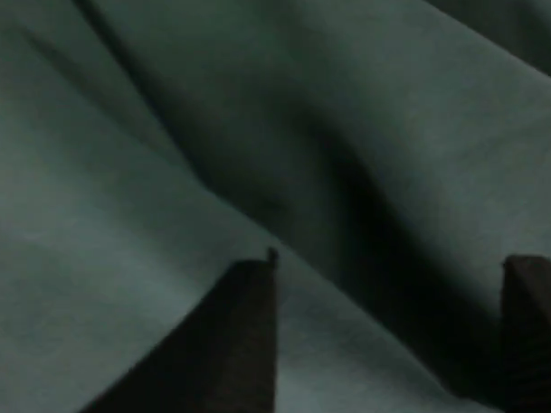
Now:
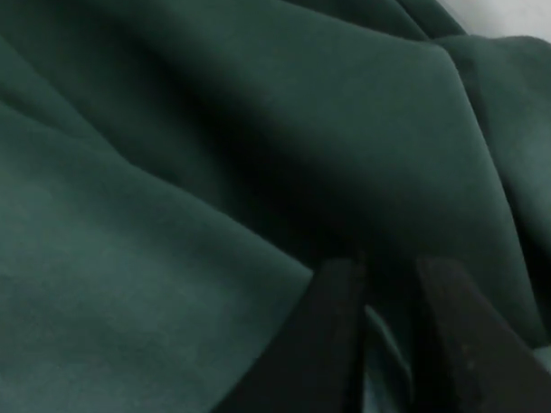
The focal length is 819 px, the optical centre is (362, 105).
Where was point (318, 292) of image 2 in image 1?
on the gripper
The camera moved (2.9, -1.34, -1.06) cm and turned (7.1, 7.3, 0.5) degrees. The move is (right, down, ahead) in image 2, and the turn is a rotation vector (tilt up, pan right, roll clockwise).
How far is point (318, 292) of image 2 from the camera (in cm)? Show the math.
In image 1: it moves with the camera, so can't triangulate
Depth by eye ≈ 10.2 cm
